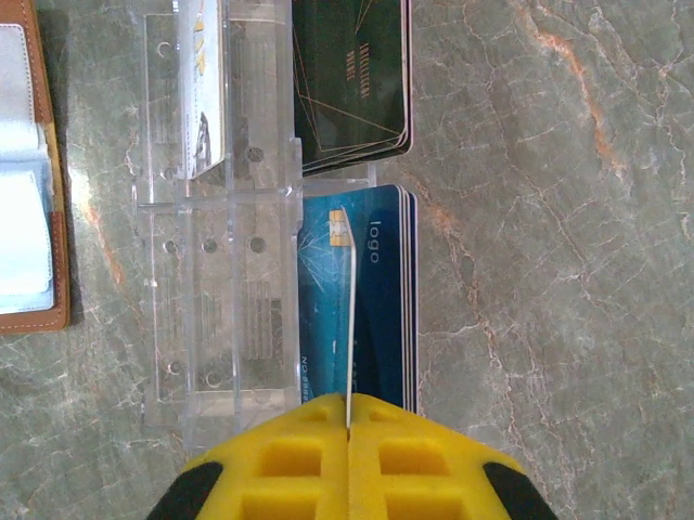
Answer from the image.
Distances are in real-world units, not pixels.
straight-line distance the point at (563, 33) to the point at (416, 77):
85 millimeters
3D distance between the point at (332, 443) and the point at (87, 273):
194 millimeters
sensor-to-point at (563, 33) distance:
227 millimeters
